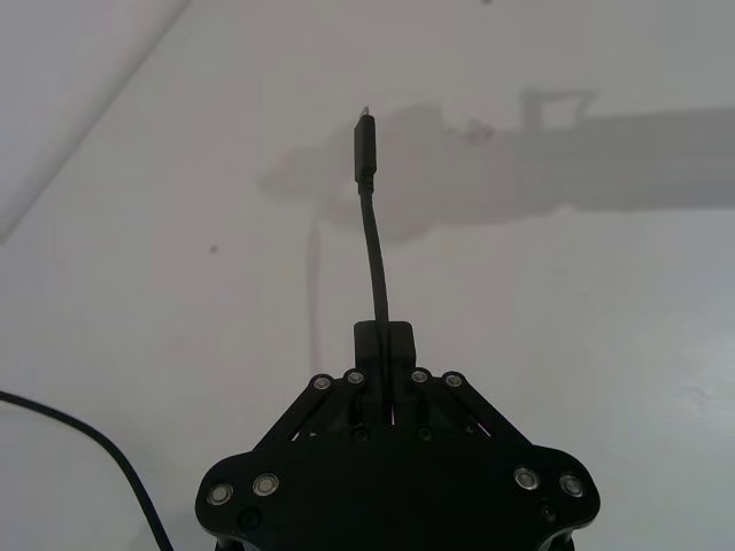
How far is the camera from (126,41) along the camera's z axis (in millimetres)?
388

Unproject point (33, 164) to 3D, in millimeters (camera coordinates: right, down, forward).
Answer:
(-253, -86, 340)

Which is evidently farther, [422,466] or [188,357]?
[188,357]

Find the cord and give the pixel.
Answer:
(376,246)

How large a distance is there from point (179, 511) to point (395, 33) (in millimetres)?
350

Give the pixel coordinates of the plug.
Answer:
(362,148)

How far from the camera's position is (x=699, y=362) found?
22.0 cm

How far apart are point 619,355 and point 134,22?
453 mm

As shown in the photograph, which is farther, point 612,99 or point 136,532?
point 612,99

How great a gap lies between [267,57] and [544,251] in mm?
262

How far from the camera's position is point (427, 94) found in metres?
0.316

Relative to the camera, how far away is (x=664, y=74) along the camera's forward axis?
30.5 cm

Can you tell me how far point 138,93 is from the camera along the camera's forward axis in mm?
354

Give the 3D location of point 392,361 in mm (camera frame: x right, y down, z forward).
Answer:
(9, 28, 152)

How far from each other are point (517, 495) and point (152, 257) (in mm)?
258

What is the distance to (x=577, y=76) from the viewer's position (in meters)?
0.311

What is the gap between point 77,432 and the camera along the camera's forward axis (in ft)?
0.777

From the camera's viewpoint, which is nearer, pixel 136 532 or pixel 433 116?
pixel 136 532

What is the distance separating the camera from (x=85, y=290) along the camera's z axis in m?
0.280
